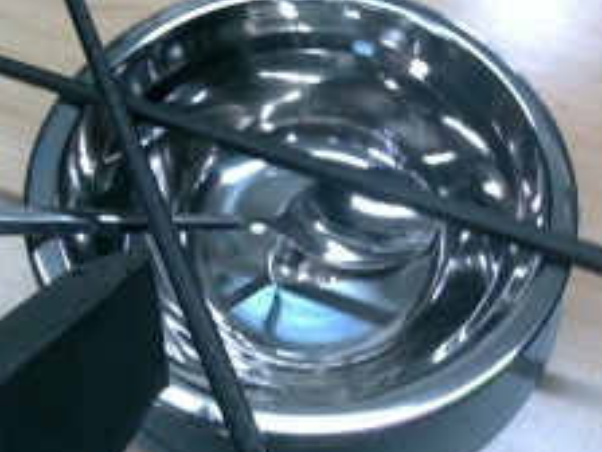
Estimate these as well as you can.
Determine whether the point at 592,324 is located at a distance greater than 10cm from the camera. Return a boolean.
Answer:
true
